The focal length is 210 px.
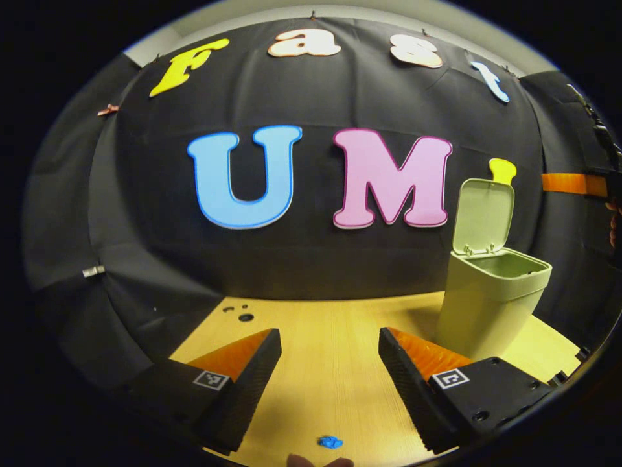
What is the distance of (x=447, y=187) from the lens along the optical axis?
51.0 cm

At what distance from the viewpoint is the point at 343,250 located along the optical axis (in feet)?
1.943

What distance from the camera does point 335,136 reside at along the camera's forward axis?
484 millimetres

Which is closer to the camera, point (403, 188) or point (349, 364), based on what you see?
point (349, 364)

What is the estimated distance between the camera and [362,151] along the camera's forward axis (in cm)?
49.4

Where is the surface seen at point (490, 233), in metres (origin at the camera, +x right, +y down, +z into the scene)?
(0.444, -0.005, 0.373)

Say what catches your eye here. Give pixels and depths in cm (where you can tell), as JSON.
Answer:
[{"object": "small blue scrap", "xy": [330, 442]}, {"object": "pale green garbage bin", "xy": [487, 311], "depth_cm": 24.0}, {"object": "wooden table", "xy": [332, 383], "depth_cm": 31.9}]

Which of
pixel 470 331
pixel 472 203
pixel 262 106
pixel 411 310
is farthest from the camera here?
pixel 411 310

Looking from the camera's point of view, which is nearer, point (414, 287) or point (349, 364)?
point (349, 364)

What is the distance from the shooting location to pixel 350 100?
44.7 centimetres

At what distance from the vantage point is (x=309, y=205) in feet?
1.805

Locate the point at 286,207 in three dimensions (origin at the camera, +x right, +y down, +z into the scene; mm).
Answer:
(-65, -78, 548)

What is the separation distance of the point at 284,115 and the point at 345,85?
0.200 m

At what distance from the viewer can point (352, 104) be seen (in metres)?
0.451

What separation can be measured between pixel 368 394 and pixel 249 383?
364 millimetres

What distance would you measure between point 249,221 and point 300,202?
0.155 meters

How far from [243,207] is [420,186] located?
0.499 meters

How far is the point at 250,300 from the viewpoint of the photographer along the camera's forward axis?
0.693m
